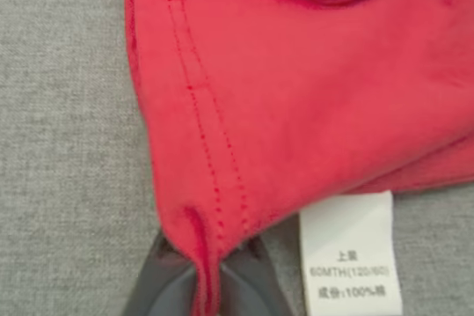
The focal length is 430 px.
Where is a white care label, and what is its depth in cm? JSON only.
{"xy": [349, 256], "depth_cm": 11.1}
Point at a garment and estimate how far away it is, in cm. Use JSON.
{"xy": [334, 62], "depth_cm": 13.8}
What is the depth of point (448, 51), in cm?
14.4
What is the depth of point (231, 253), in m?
0.088
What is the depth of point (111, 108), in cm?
13.7
